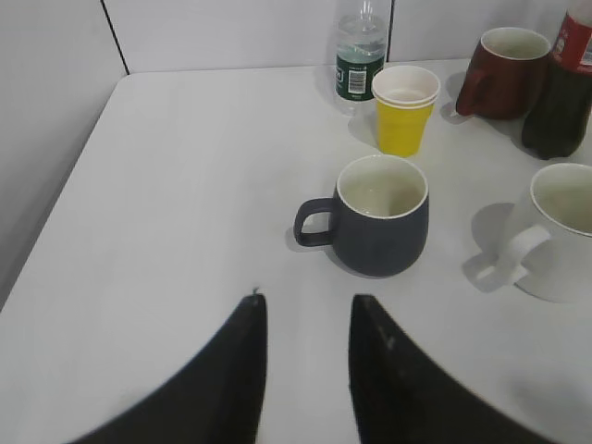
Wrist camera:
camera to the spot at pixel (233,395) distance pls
0.073 metres

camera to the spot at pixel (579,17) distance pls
0.412 metres

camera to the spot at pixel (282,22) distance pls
0.636 metres

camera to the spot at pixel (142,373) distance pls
0.360 metres

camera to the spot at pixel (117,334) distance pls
0.384 metres

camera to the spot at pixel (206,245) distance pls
0.449 metres

